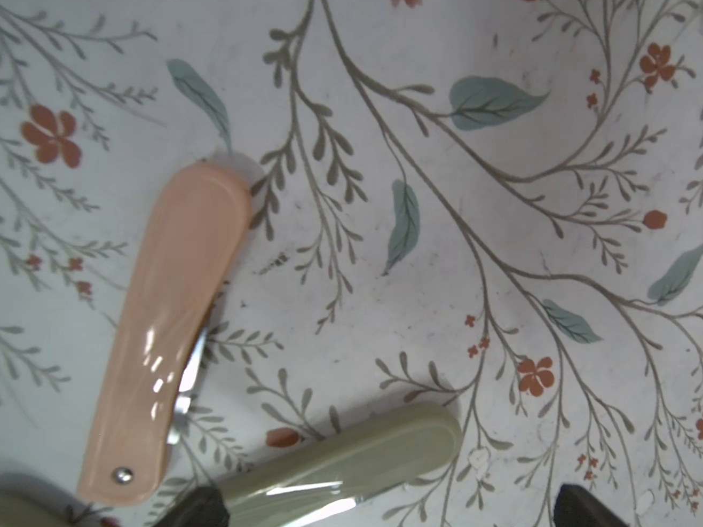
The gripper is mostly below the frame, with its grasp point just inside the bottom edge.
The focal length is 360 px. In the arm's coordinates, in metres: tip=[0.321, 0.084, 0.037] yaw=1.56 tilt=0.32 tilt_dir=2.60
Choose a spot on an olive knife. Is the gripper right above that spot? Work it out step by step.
Olive knife: at (342, 462)
Going straight down, the gripper lands at: (385, 446)
Gap right in the picture ~ -0.015 m
Gap up in the picture ~ -0.004 m
Picture right, in the arm's axes = (cos(yaw), sin(yaw)) = (cos(1.56), sin(1.56)) = (0.011, 1.000)
Picture up, in the arm's axes = (-sin(yaw), cos(yaw)) = (-1.000, 0.011)
Move = gap right * picture right + gap up * picture up = -0.015 * (0.011, 1.000) + (-0.004) * (-1.000, 0.011) = (0.004, -0.015) m
Goal = tip + move = (0.321, 0.084) + (0.004, -0.015) = (0.325, 0.069) m
Distance to move = sqrt(0.004**2 + (-0.015)**2) = 0.016 m
Lined up (within 0.02 m)? 0.016 < 0.02, so yes
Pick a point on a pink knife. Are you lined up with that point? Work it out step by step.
Pink knife: at (172, 329)
Going straight down, the gripper lands at: (385, 446)
Gap right in the picture ~ -0.060 m
Gap up in the picture ~ 0.041 m
Picture right, in the arm's axes = (cos(yaw), sin(yaw)) = (cos(1.56), sin(1.56)) = (0.011, 1.000)
Picture up, in the arm's axes = (-sin(yaw), cos(yaw)) = (-1.000, 0.011)
Move = gap right * picture right + gap up * picture up = -0.060 * (0.011, 1.000) + 0.041 * (-1.000, 0.011) = (-0.042, -0.060) m
Goal = tip + move = (0.321, 0.084) + (-0.042, -0.060) = (0.279, 0.024) m
Distance to move = sqrt((-0.042)**2 + (-0.060)**2) = 0.073 m
Lined up (within 0.02 m)? 0.073 >= 0.02, so no
